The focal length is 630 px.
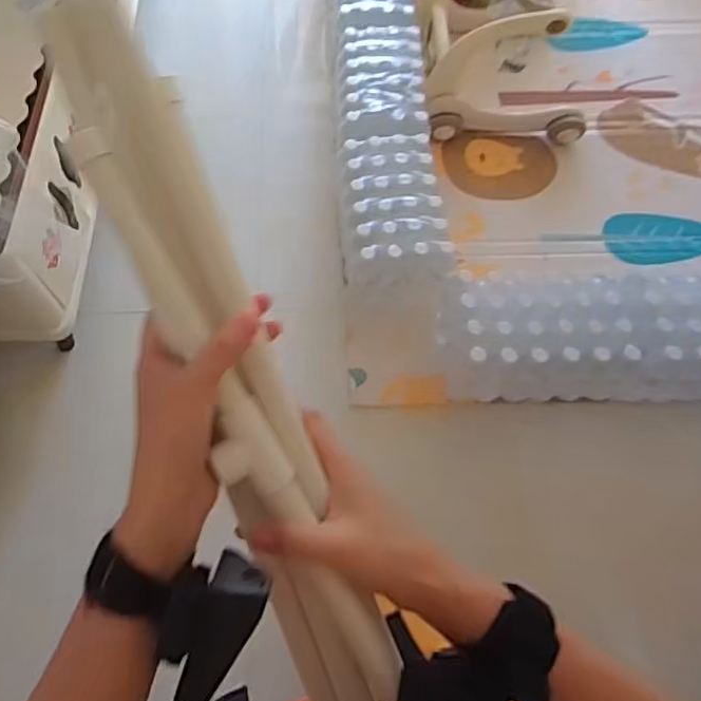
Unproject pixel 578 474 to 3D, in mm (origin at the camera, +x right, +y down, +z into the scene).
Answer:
(559, 287, 1768)

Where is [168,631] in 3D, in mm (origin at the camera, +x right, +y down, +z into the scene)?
(-90, 132, 332)

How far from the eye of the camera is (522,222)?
1.718m

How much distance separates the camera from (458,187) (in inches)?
67.44

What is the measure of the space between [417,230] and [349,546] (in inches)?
41.51

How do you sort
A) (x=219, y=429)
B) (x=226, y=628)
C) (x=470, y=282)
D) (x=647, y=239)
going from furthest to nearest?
1. (x=647, y=239)
2. (x=470, y=282)
3. (x=219, y=429)
4. (x=226, y=628)

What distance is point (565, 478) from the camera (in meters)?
1.791

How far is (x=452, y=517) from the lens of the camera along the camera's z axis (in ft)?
6.749

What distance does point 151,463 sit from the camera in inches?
13.80

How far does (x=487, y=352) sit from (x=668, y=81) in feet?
3.765

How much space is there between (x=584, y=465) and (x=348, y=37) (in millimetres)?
1248

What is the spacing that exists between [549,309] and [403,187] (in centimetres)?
40.4

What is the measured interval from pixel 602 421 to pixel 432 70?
3.226 ft

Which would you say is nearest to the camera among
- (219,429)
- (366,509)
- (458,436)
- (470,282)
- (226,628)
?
(226,628)

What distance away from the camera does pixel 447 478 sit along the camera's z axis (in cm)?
202.9

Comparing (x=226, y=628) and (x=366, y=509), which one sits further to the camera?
(x=366, y=509)

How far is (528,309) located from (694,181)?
2.440 feet

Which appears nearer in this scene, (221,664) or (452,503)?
(221,664)

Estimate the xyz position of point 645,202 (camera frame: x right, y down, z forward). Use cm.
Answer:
(77.3, -40.6, 173.0)

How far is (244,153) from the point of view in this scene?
1.801m

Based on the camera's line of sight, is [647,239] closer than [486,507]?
Yes

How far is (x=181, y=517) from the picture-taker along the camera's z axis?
0.354 meters

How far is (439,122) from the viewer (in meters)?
1.669
